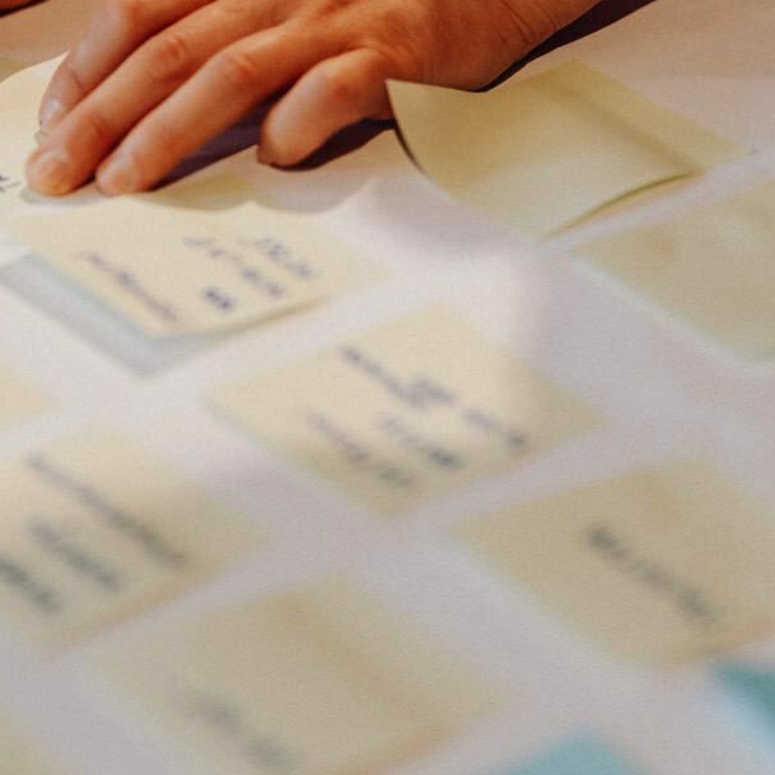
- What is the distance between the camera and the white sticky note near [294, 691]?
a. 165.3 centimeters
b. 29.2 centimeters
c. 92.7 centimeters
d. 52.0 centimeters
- c.
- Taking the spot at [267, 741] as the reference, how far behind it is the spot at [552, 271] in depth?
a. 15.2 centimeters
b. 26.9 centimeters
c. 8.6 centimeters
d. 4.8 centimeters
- a.
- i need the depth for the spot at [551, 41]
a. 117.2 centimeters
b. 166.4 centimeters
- a.
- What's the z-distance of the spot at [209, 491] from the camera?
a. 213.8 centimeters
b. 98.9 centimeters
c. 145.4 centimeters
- b.
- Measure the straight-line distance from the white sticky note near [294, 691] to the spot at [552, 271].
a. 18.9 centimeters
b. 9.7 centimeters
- a.
